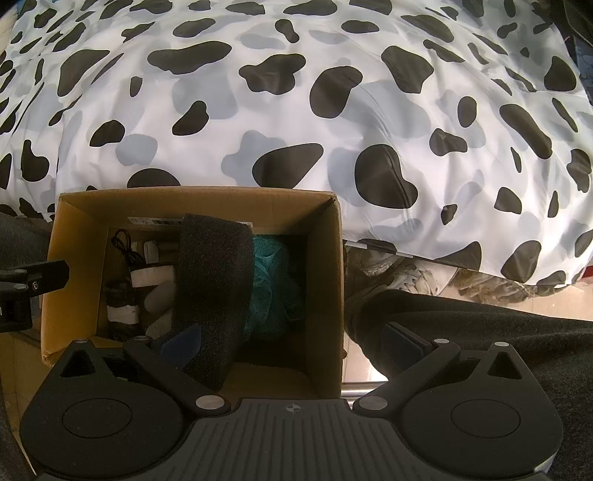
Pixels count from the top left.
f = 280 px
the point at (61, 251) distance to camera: 20 cm
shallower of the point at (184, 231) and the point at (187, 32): the point at (184, 231)
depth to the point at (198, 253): 18 cm
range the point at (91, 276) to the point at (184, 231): 17 cm
